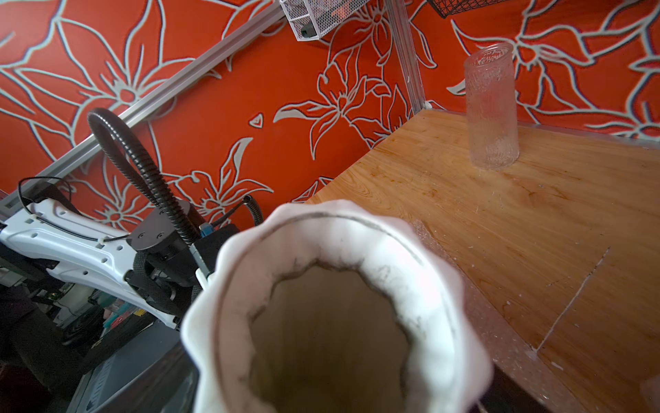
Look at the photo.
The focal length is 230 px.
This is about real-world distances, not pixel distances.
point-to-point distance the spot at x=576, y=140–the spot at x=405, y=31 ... 496 millimeters
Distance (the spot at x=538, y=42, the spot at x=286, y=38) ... 540 millimeters
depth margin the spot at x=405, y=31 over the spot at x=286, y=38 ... 102 millimeters
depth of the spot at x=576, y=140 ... 436 millimeters
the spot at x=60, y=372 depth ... 607 millimeters
